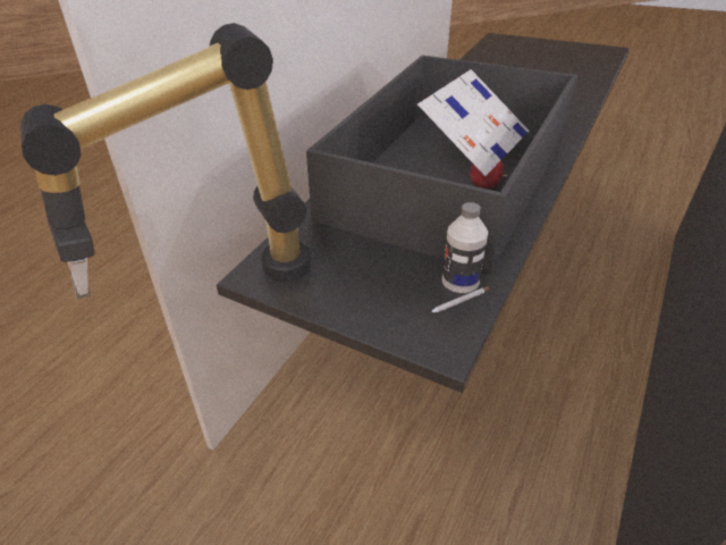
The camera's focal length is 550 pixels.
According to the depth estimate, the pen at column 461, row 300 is 1.00 m from the camera.
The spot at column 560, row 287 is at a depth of 2.07 m.
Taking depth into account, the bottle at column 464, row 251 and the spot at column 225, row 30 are 0.52 m apart.
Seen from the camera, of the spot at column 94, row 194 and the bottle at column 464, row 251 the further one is the spot at column 94, row 194.
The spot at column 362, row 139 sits 1.29 m from the camera.
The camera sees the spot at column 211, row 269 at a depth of 1.28 m.
